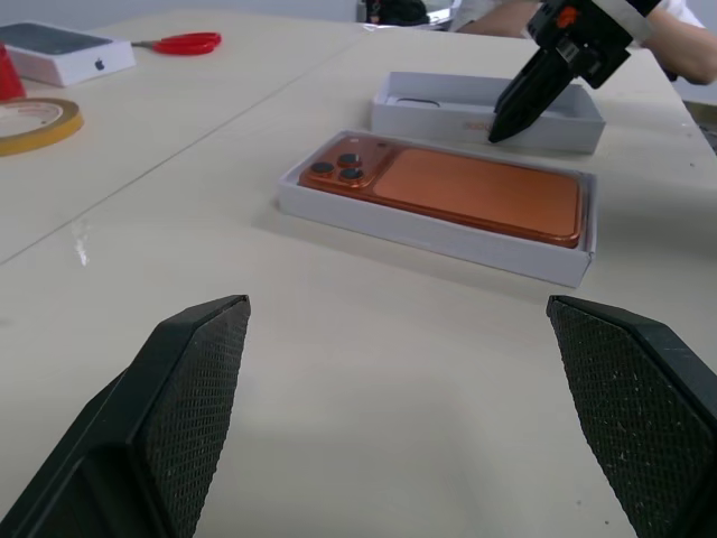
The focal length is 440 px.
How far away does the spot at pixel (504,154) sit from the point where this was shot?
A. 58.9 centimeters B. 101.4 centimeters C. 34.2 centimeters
C.
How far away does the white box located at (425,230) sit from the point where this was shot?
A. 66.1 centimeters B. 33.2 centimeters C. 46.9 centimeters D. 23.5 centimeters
D.
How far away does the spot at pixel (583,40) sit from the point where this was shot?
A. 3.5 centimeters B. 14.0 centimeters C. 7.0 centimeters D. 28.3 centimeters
D.
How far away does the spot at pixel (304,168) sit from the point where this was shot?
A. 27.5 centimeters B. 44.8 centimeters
A.
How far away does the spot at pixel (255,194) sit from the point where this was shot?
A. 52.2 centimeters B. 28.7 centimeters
B.
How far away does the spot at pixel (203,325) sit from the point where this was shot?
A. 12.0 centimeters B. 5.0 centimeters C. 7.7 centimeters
C.
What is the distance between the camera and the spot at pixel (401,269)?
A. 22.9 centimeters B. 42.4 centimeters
A.
